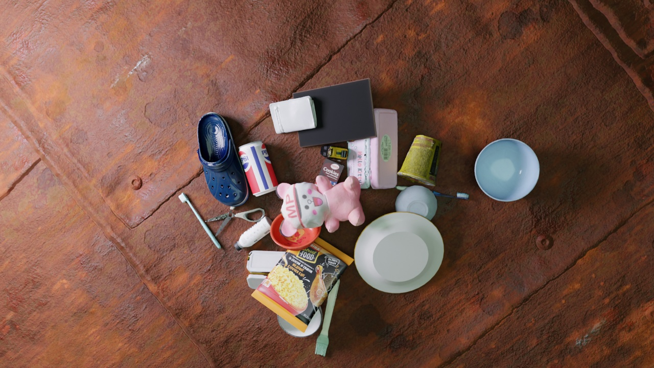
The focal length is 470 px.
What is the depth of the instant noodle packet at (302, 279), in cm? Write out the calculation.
Edges: (328, 242), (277, 315)
Real size ≈ 22.2 cm
Size in pixels = sqrt((328 - 277)^2 + (315 - 242)^2) = 89 px
Depth = focal length * real size / size in pixels = 470 * 22.2 / 89 = 117.2 cm
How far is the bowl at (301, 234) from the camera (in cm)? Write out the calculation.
Edges: (271, 224), (316, 238)
Real size ≈ 12.2 cm
Size in pixels = sqrt((316 - 271)^2 + (238 - 224)^2) = 47 px
Depth = focal length * real size / size in pixels = 470 * 12.2 / 47 = 122.0 cm
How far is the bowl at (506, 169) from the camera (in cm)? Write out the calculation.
Edges: (474, 169), (539, 169)
Real size ≈ 16.1 cm
Size in pixels = 539 - 474 = 65 px
Depth = focal length * real size / size in pixels = 470 * 16.1 / 65 = 116.4 cm
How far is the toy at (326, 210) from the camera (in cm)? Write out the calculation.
Edges: (280, 210), (363, 210)
Real size ≈ 20.3 cm
Size in pixels = 363 - 280 = 83 px
Depth = focal length * real size / size in pixels = 470 * 20.3 / 83 = 115.0 cm
